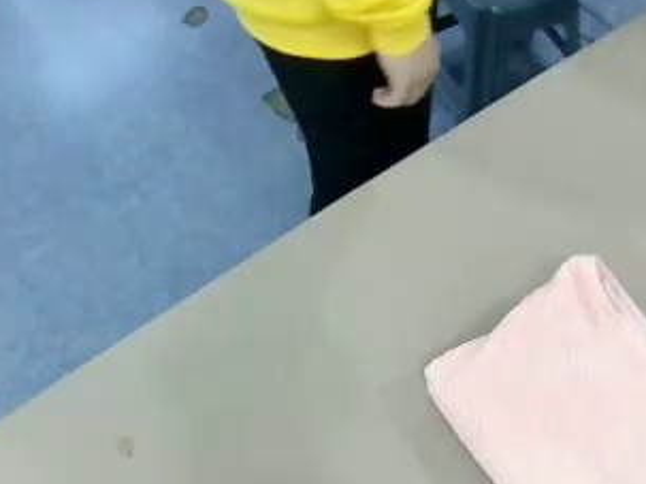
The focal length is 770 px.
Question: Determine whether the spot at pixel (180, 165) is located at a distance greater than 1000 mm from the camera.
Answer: Yes.

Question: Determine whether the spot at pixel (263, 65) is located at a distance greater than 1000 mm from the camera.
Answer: Yes.

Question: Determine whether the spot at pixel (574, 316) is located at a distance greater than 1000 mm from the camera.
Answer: No.

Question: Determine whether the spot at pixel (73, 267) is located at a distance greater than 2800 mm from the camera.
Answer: No.

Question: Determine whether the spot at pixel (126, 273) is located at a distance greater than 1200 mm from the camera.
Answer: Yes.

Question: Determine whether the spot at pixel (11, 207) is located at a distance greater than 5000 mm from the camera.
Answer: No.

